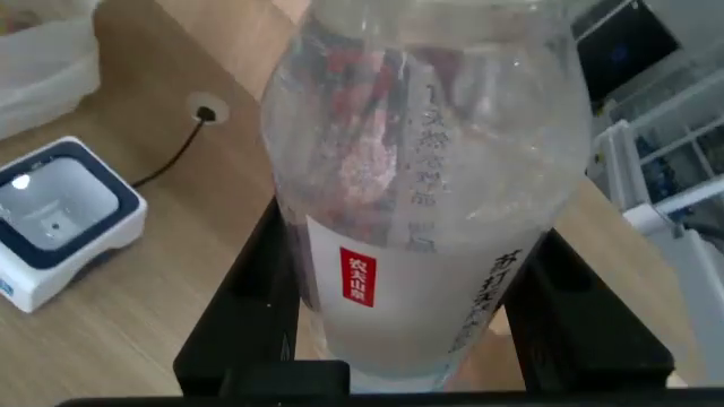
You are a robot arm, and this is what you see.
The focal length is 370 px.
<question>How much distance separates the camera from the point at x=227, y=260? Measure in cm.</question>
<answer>37.8 cm</answer>
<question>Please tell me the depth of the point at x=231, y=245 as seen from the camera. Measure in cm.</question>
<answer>38.8 cm</answer>
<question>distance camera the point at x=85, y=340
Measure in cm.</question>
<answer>28.9 cm</answer>
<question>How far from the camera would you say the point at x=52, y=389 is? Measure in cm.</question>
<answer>26.8 cm</answer>
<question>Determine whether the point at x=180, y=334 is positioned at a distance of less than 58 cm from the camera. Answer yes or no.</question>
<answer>yes</answer>
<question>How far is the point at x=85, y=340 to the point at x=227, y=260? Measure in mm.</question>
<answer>130 mm</answer>
